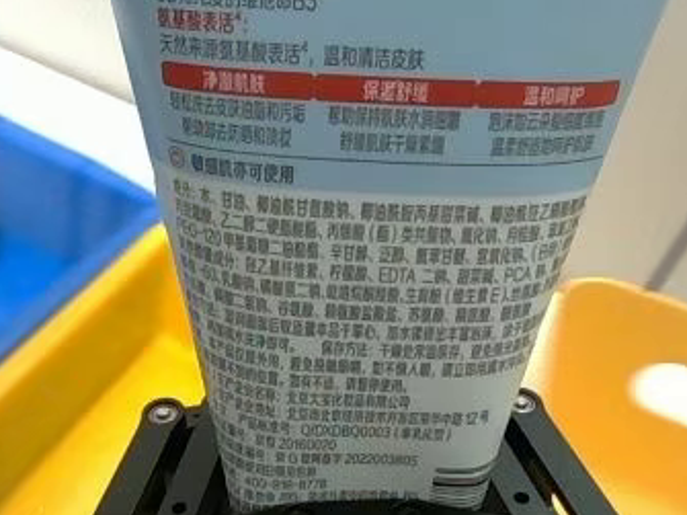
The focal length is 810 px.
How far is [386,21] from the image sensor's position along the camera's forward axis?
7.7cm

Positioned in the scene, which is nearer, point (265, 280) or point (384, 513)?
point (265, 280)

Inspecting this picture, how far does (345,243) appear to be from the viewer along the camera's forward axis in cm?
9.3

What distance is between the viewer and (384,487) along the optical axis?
0.12 meters

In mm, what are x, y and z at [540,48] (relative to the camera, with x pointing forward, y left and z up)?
(79, -19, 20)

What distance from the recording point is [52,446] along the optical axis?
1.146 ft

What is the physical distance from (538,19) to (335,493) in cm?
7.8

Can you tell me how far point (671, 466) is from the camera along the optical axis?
1.330 feet

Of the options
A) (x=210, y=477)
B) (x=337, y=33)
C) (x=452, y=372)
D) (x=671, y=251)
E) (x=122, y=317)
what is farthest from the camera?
(x=671, y=251)

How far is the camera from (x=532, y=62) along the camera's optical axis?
0.262 feet

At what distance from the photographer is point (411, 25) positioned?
0.08 m

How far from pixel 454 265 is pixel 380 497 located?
0.154 feet

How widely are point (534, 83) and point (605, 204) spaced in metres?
0.46

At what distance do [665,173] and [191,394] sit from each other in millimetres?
309

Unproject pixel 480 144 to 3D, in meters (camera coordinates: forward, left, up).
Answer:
(0.085, -0.014, 0.012)

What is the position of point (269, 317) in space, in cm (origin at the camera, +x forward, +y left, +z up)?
(10.1, 0.9, -0.7)

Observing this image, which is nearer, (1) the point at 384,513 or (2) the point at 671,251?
(1) the point at 384,513

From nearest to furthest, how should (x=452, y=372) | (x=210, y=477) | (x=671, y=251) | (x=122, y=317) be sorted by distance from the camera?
(x=452, y=372)
(x=210, y=477)
(x=122, y=317)
(x=671, y=251)

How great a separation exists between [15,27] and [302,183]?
1.903ft

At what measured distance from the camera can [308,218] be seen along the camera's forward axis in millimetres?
91

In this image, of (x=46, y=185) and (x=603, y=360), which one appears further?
(x=46, y=185)

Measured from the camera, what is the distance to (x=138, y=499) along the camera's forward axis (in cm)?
13.5

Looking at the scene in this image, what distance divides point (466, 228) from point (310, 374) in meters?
0.03
